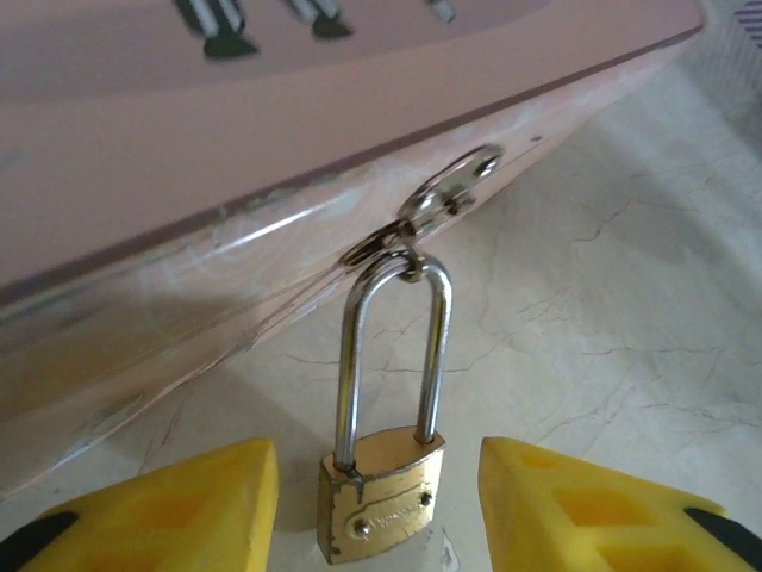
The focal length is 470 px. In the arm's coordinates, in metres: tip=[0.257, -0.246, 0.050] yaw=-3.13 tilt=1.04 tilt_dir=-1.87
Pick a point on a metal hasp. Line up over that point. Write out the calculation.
Metal hasp: pixel (445, 197)
Where the gripper would land: (359, 470)
Offset right in the picture ≈ -0.006 m, after correcting for the viewing angle (in raw pixels, the point is right of the landing spot)
Offset up in the picture ≈ 0.038 m
Picture right, in the arm's axes = (cos(yaw), sin(yaw)) = (cos(-3.13), sin(-3.13)) = (-1.000, -0.012)
Picture up, in the arm's axes = (-sin(yaw), cos(yaw)) = (0.012, -1.000)
Move = offset right × picture right + offset up × picture up = -0.006 × (-1.000, -0.012) + 0.038 × (0.012, -1.000) = (0.006, -0.038) m
Goal = tip + move = (0.257, -0.246) + (0.006, -0.038) = (0.263, -0.284) m
Length of the move = √(0.006² + (-0.038)²) = 0.038 m
Lined up before moving (within 0.02 m)? 0.038 ≥ 0.02, so no
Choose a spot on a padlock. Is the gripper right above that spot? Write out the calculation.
Padlock: pixel (379, 508)
Where the gripper would land: (359, 470)
Offset right in the picture ≈ 0.007 m
Offset up in the picture ≈ -0.007 m
Picture right, in the arm's axes = (cos(yaw), sin(yaw)) = (cos(-3.13), sin(-3.13)) = (-1.000, -0.012)
Picture up, in the arm's axes = (-sin(yaw), cos(yaw)) = (0.012, -1.000)
Move = offset right × picture right + offset up × picture up = 0.007 × (-1.000, -0.012) + (-0.007) × (0.012, -1.000) = (-0.007, 0.007) m
Goal = tip + move = (0.257, -0.246) + (-0.007, 0.007) = (0.250, -0.239) m
Length of the move = √((-0.007)² + 0.007²) = 0.010 m
Lined up (within 0.02 m)? 0.010 < 0.02, so yes
